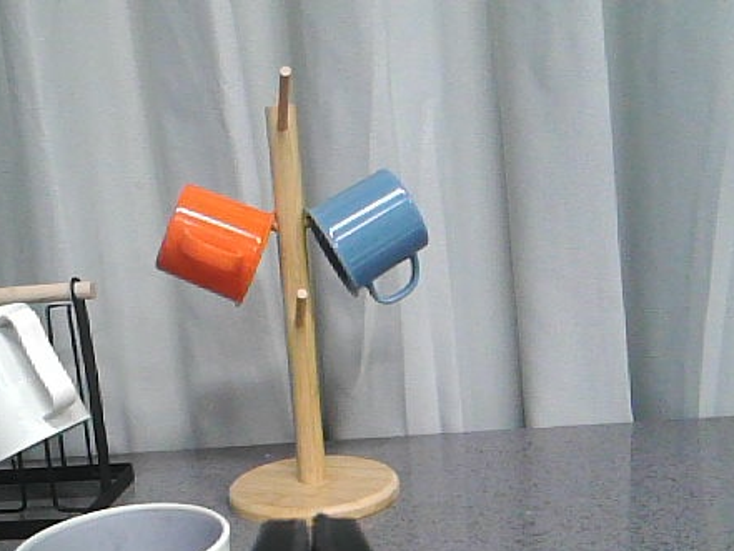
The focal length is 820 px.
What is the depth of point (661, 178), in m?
0.726
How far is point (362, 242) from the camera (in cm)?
59.2
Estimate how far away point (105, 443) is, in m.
0.680
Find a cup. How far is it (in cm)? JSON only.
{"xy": [368, 228], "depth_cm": 59.2}
